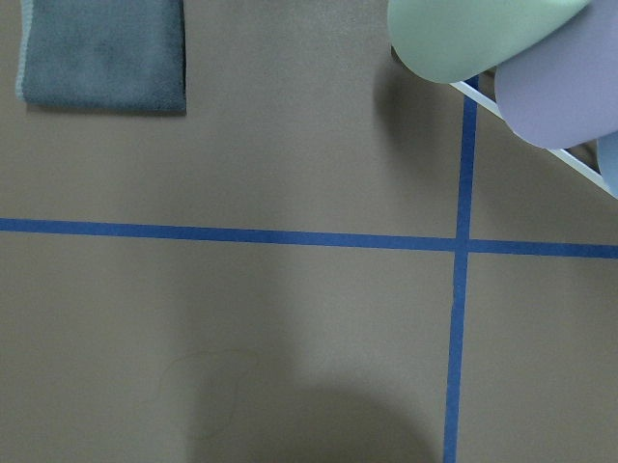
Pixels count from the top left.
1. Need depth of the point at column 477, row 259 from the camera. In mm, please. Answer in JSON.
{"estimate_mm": 338}
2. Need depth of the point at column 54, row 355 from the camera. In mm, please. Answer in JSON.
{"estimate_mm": 351}
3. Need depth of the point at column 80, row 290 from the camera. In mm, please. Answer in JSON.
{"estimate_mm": 349}
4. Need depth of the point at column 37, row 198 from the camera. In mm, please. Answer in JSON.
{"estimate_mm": 347}
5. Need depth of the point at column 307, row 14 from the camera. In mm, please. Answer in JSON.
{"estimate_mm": 335}
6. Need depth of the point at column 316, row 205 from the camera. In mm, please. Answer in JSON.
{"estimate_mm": 340}
